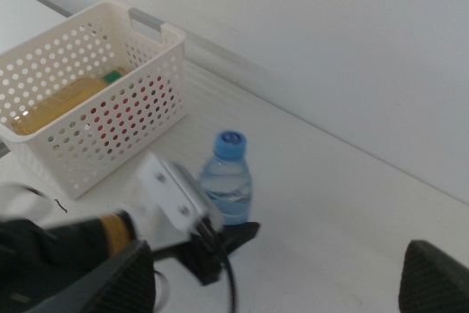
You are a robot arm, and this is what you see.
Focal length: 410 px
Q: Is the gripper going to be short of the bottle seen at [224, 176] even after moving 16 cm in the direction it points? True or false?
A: true
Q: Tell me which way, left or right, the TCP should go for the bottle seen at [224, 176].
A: left
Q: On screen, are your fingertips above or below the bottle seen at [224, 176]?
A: below
